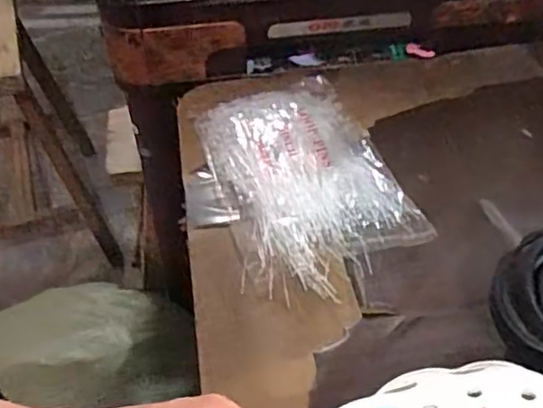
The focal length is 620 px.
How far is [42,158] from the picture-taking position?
55.86 inches

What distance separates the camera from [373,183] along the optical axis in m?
0.51

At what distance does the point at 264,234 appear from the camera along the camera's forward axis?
480 mm

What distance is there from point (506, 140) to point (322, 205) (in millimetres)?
201

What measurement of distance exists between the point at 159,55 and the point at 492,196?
0.35 meters

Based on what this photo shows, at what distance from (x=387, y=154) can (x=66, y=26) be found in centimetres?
168.5

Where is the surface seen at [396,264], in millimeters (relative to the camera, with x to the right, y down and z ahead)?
(95, 45, 473)

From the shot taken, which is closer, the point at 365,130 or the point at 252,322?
the point at 252,322

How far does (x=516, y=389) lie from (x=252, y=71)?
1.451 feet

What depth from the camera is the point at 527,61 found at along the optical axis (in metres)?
0.66

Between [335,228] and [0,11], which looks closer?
[335,228]

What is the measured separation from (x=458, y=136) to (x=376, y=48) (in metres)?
0.16

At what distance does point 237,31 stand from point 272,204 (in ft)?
0.73

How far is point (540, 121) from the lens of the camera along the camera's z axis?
590mm

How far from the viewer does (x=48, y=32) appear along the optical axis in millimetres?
1986

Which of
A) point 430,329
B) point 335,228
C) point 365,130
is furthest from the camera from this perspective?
point 365,130

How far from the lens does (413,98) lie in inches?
24.48

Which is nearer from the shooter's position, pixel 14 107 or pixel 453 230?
pixel 453 230

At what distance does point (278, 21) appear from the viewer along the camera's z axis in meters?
0.63

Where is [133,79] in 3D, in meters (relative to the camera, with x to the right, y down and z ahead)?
(-0.144, -0.130, 0.648)

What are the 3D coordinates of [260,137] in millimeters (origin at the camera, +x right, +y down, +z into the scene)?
(-10, -58, 545)

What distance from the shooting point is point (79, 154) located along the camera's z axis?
4.879ft

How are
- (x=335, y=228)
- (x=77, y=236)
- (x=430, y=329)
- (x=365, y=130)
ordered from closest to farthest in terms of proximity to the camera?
(x=430, y=329), (x=335, y=228), (x=365, y=130), (x=77, y=236)
